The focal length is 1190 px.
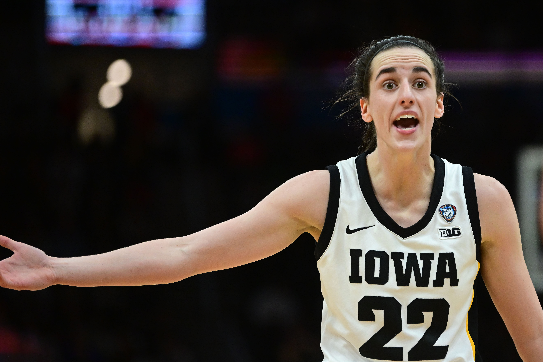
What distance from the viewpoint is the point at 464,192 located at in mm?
4633

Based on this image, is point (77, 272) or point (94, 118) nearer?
point (77, 272)

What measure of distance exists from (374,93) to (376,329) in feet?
3.22

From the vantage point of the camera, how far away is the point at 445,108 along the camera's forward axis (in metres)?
13.8

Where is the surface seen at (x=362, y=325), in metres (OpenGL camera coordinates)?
(0.34, -0.54, -4.43)

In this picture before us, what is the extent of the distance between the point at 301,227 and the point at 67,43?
12.0m

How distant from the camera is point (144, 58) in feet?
57.3

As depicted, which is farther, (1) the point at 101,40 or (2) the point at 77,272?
(1) the point at 101,40

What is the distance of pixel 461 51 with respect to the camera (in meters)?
16.1

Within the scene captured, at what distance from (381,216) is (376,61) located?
2.32ft

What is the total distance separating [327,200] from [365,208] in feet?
0.53

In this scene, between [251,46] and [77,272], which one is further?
[251,46]

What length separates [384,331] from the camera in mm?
4402

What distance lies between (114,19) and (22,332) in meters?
4.85

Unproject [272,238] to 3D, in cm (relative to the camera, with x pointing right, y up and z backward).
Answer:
(0, -23, -469)

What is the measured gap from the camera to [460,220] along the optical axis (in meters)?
4.54

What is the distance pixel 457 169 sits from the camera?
482 cm

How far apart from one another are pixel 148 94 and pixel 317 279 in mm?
3745

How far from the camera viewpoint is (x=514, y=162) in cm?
1489

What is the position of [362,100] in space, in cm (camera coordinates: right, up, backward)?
(39, 34, -510)

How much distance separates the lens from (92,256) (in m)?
4.45
